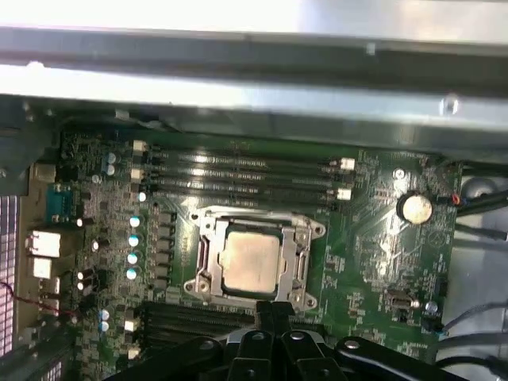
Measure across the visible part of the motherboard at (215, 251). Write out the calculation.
Physical span: about 29.1 cm
Opposite edges: (76, 254), (451, 248)
Span in the image = sqrt((451 - 76)^2 + (254 - 248)^2) = 375 px
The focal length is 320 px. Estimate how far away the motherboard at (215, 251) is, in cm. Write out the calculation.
Depth = focal length * physical span / span in the image = 320 * 29.1 / 375 = 24.8 cm
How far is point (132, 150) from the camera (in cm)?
24.6
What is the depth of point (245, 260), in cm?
23.5
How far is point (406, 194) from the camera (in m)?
0.228
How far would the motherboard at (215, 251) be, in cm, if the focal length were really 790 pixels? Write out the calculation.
Depth = focal length * physical span / span in the image = 790 * 29.1 / 375 = 61.3 cm
